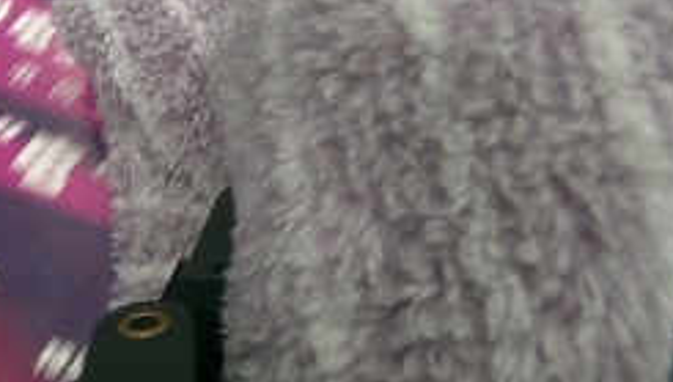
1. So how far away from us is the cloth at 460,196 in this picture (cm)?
6 cm.
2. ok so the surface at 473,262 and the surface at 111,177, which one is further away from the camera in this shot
The surface at 111,177.
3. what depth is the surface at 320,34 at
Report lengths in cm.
7 cm.
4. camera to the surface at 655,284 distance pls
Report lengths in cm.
6 cm.
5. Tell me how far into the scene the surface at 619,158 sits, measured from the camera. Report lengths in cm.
6 cm.
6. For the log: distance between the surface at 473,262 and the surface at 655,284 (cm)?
2 cm.
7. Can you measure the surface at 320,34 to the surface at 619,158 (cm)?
4 cm.
